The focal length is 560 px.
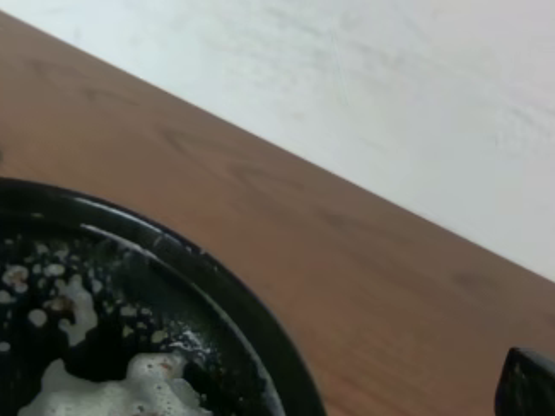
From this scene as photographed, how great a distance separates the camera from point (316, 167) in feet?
2.138

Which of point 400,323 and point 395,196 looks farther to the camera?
point 395,196

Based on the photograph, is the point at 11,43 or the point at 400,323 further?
the point at 11,43

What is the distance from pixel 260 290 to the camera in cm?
41.7

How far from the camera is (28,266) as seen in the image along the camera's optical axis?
339 mm

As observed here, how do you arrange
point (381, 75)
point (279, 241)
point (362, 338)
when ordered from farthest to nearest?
point (381, 75) → point (279, 241) → point (362, 338)

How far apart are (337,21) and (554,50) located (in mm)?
204

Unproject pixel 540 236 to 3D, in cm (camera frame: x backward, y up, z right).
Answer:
(-60.3, -2.8, 26.9)

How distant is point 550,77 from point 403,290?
24.9 cm

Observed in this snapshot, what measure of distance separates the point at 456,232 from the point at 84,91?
1.455 ft

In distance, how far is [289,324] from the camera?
395 mm

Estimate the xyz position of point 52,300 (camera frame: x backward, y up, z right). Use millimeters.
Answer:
(-323, -56, -136)

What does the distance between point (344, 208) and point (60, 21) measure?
0.444m

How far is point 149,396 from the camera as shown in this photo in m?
0.296

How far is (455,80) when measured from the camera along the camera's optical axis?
1.869ft

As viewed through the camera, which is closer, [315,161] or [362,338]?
[362,338]

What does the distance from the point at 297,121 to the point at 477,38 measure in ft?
0.657

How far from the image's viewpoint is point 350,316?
432 millimetres

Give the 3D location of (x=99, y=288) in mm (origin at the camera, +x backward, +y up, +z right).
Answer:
(-347, -52, -114)

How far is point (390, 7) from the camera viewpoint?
0.560m

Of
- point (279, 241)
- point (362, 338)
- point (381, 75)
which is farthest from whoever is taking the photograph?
point (381, 75)

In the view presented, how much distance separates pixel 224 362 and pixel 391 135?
0.360 m

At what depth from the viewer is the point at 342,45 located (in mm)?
587
